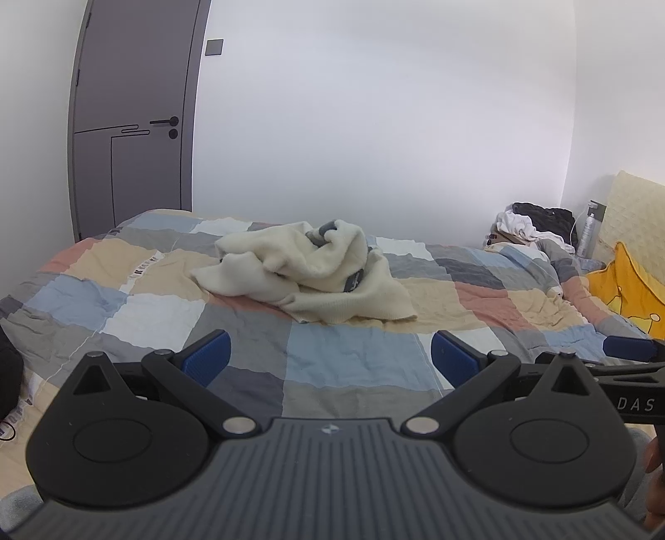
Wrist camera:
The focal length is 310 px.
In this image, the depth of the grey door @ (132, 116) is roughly one hundred forty-five centimetres.
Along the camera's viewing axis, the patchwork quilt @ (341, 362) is fifty-five centimetres out.
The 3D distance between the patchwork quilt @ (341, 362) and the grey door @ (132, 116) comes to one hundred eighty-five centimetres.
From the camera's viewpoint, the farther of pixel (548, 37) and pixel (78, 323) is pixel (548, 37).
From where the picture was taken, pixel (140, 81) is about one hundred thirty-eight centimetres away.
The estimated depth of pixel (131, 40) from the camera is one hundred twenty-six centimetres.
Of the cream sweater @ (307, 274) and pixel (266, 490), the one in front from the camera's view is pixel (266, 490).
